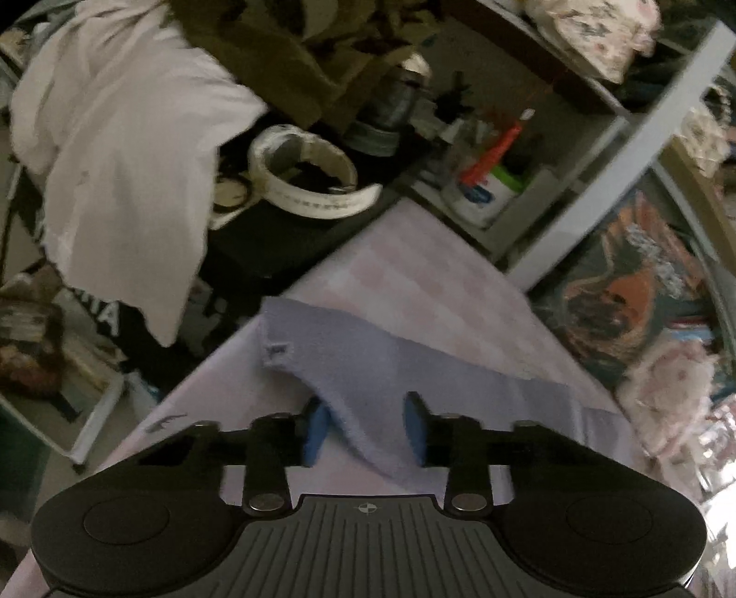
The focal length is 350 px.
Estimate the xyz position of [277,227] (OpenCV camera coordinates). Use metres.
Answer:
(-0.059, -0.047, 0.216)

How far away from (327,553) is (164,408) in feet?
0.361

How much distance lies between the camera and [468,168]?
42.6cm

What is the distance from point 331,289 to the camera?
23.1cm

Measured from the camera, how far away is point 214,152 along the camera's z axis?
0.636 ft

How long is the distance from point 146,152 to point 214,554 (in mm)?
220

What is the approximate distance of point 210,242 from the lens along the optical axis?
191 mm

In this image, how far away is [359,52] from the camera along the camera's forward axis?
0.237 m

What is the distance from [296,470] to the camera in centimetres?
13.7

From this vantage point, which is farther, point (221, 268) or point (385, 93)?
point (385, 93)

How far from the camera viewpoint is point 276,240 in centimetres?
21.2

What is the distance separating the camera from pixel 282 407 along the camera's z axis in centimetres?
15.4

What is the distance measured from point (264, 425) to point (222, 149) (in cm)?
21.1

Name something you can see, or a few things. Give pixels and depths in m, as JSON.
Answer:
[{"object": "lilac sleeve", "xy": [368, 369], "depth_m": 0.194}, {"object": "white cloth", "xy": [123, 151], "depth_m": 0.167}]

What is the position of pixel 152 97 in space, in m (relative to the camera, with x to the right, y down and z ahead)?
(-0.144, -0.138, 0.170)

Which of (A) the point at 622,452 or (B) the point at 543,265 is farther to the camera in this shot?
(B) the point at 543,265

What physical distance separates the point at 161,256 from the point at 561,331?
17.59 inches
